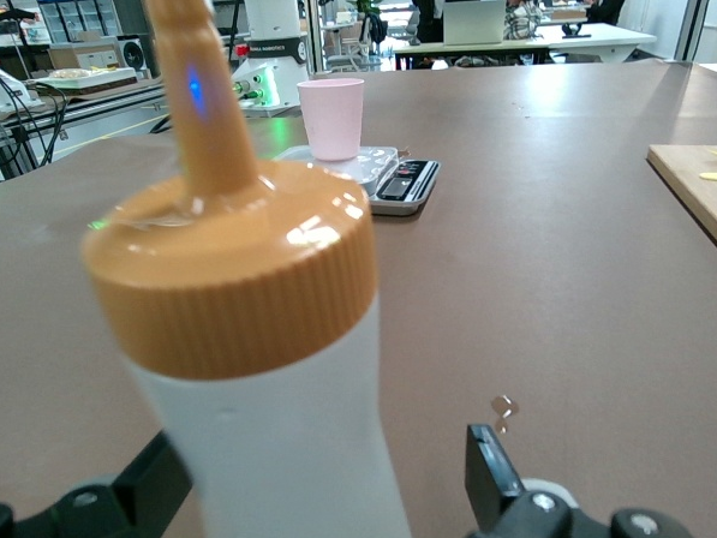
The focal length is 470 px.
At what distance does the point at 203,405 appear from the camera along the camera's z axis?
7.4 cm

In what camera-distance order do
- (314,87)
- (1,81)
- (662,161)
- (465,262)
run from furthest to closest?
(1,81)
(662,161)
(314,87)
(465,262)

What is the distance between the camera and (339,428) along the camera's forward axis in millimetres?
86

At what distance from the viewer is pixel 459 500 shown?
0.203 m

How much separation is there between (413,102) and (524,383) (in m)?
0.893

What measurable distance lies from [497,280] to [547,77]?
1125mm

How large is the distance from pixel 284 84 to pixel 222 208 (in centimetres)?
102.4

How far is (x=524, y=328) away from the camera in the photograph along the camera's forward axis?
30.5cm

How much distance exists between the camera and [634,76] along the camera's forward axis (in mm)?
1188

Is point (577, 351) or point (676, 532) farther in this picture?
point (577, 351)

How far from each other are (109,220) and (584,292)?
0.333 meters

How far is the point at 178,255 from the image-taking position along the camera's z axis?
0.216ft

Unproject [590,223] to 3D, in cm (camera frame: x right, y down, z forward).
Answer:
(22.0, -4.3, 43.6)

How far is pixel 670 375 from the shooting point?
25.9 cm

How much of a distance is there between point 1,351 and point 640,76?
141.9 cm

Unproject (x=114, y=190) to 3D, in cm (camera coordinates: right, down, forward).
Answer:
(-32.4, -10.5, 61.7)

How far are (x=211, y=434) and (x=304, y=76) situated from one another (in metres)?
1.050

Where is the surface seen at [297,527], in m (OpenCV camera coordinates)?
(-0.012, 0.052, 0.093)

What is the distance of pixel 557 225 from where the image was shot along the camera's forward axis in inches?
17.26

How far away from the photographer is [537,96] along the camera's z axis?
1.019m

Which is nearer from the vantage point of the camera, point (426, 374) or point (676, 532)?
point (676, 532)

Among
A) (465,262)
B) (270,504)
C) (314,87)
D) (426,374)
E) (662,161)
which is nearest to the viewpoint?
(270,504)

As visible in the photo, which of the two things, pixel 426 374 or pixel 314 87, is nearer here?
pixel 426 374
